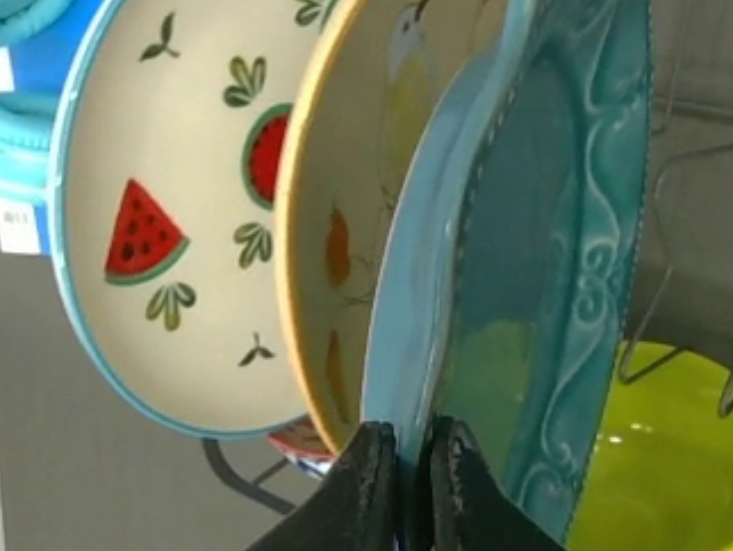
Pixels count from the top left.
<question>Pixel column 385, row 89 and pixel column 194, row 176: which one is nearer to the camera?</question>
<answer>Pixel column 385, row 89</answer>
<question>Where along the depth axis is pixel column 372, row 185, counting from the camera? Round it. Write numbers in words.</question>
<answer>Twenty-six centimetres</answer>
<question>Find the distance between pixel column 83, row 395 and the camera. Round it. Write numbers in words.</question>
<answer>Sixty-six centimetres</answer>
<question>Give me the depth of pixel column 433, row 12. Round it. Write numbers in words.</question>
<answer>Twenty-six centimetres</answer>
<question>Find the distance between pixel column 390, row 212 and the camera. Round it. Write numbers in words.</question>
<answer>Twenty-eight centimetres</answer>
<question>Quick one: depth of pixel column 151, row 10? Round it. Write numbers in words.</question>
<answer>Twenty-eight centimetres</answer>
